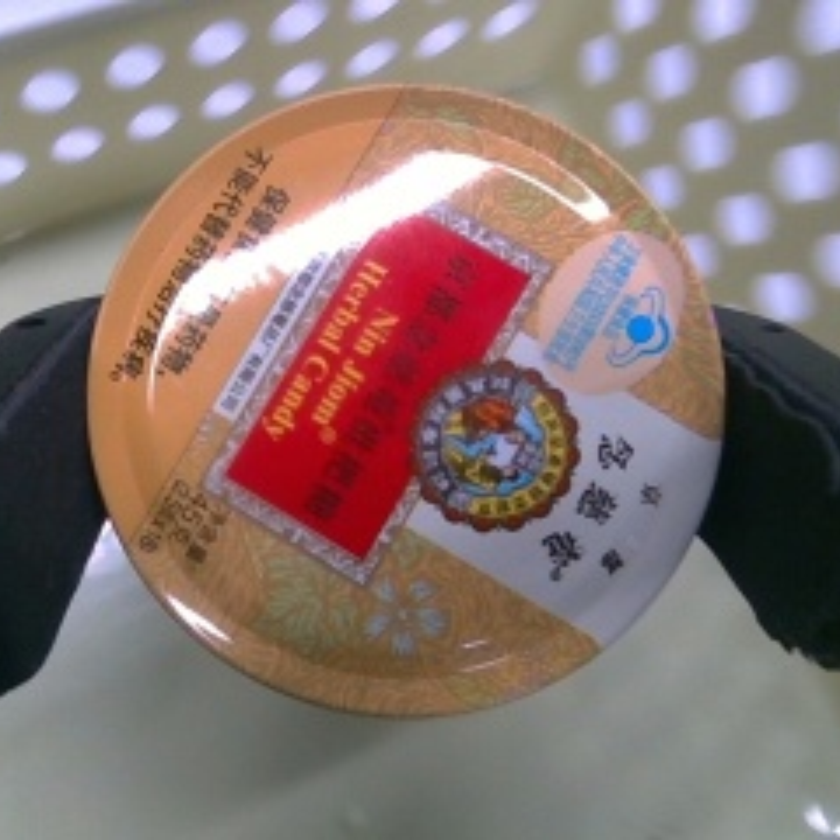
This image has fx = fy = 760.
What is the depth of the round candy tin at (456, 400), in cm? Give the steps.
Physical span ≈ 6.4 cm
Edges: (89, 400), (722, 400)
Span in the image = 722 − 89 = 633 px
Distance = focal length × physical span / span in the image = 760 × 6.4 / 633 = 7.7 cm
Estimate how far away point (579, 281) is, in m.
0.076
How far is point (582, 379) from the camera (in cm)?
7.5
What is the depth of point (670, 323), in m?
0.076
